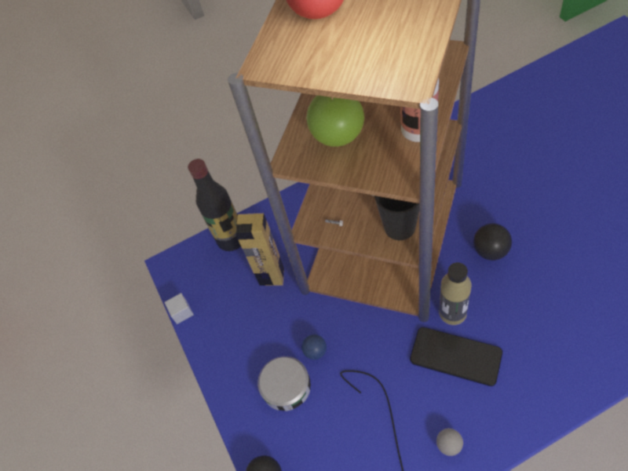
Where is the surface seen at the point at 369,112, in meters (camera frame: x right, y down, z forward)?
(0.078, -0.174, 0.876)

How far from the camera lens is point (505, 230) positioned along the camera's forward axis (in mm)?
1083

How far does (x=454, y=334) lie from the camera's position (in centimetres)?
105.6

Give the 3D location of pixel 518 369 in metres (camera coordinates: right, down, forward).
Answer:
(0.334, 0.218, 1.010)

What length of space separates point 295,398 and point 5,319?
1527 millimetres

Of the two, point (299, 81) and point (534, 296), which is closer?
point (299, 81)

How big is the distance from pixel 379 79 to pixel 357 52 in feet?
0.165

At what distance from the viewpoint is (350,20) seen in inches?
28.56

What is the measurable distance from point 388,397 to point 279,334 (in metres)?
0.222

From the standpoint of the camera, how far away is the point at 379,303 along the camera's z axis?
1.097m

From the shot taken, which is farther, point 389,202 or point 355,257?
point 355,257

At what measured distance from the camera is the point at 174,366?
1948mm

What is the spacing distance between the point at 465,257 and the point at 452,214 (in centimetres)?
9.7

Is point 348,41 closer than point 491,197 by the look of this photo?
Yes

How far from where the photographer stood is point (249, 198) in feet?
7.415

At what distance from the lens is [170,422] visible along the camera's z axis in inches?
72.92

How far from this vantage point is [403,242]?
0.956 metres
